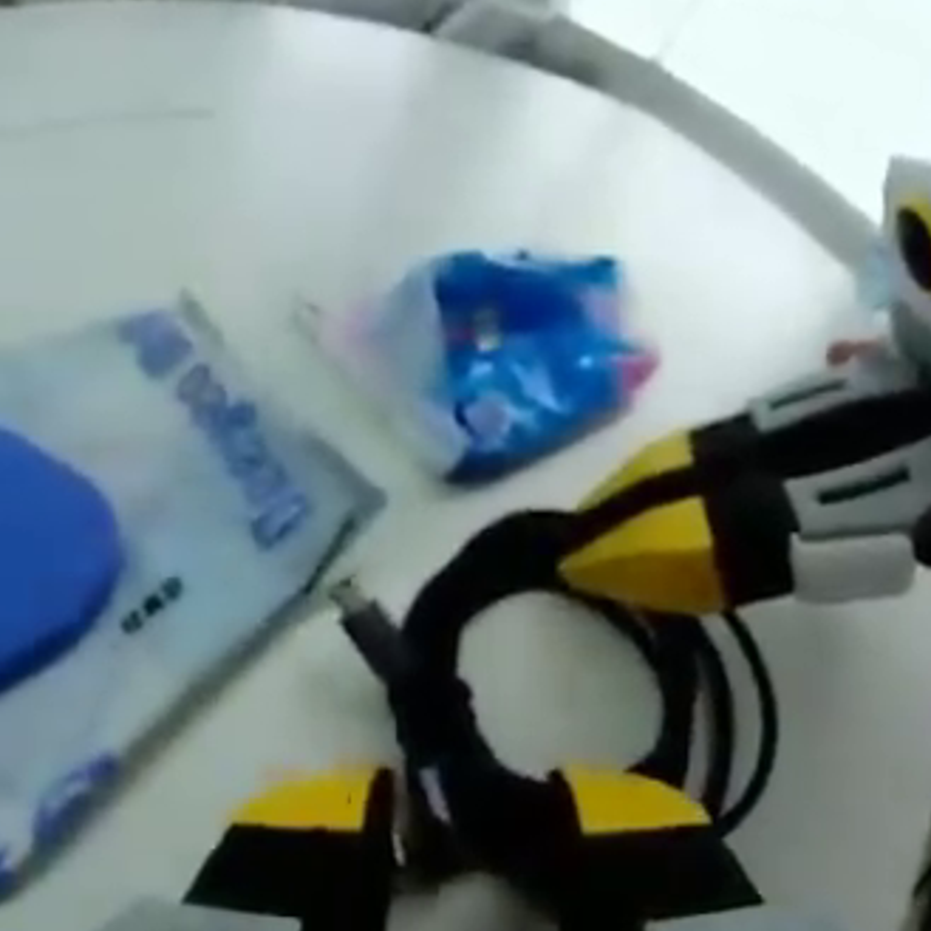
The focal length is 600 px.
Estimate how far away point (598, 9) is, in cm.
185.1
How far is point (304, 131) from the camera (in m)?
0.33
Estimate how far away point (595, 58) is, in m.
1.97
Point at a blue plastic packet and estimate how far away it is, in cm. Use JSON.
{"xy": [513, 360], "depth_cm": 21.2}
